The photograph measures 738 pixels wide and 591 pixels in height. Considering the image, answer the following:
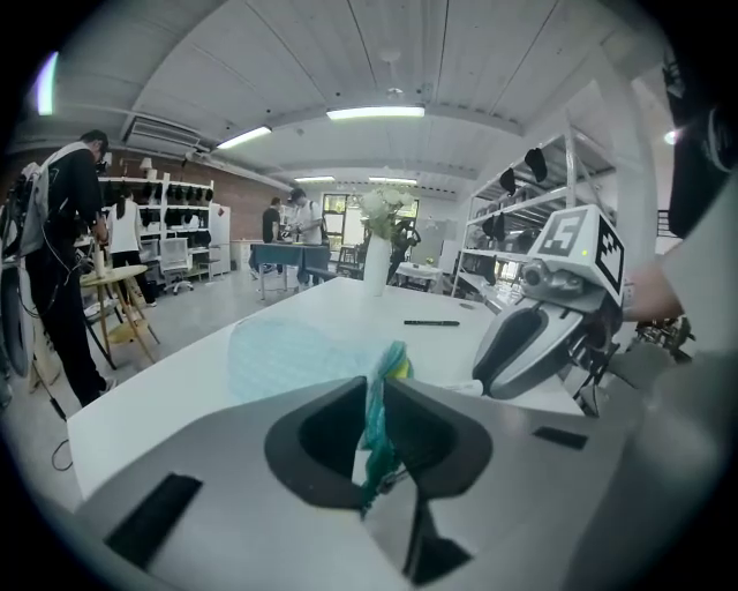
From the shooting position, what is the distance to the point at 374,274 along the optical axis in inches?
20.26

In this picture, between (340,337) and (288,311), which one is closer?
(340,337)

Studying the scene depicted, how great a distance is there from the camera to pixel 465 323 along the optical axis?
1.348ft

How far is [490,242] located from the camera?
1761 millimetres

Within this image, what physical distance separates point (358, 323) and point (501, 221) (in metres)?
1.723

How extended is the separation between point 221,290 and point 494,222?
3888mm

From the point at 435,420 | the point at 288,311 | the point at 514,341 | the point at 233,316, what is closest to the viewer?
the point at 435,420

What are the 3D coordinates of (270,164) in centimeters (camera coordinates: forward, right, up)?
(353.3, -267.0, 336.2)

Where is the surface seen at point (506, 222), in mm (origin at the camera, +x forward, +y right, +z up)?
(1419, 1335, 713)

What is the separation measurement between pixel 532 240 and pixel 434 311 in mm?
1358

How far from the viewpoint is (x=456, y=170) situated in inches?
128.28

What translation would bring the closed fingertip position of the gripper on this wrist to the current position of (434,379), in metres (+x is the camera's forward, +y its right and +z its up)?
(0.110, 0.077, -0.066)

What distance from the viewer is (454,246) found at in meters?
4.893

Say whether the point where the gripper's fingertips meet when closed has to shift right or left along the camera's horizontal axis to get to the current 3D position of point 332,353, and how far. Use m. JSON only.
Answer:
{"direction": "left", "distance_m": 0.069}

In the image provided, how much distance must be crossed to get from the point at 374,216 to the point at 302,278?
5.672 ft

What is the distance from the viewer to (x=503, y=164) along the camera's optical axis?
7.000ft

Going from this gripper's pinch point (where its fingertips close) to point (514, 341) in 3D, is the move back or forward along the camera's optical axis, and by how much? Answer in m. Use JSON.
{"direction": "forward", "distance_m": 0.038}

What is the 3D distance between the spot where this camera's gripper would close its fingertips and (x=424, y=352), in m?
0.193

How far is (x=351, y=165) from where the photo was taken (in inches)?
140.38

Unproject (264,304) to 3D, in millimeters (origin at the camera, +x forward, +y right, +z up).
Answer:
(2161, -1483, -146)

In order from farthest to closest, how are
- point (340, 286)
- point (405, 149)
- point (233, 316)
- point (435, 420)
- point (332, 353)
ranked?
point (405, 149) > point (233, 316) > point (340, 286) > point (332, 353) > point (435, 420)

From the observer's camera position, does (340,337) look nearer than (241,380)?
No

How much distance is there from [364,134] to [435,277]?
282.5 cm

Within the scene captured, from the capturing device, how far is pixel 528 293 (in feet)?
0.502

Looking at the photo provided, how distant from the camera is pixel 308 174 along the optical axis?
4.046 metres

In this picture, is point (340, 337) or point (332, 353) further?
point (340, 337)

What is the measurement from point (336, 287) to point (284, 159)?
4.808 m
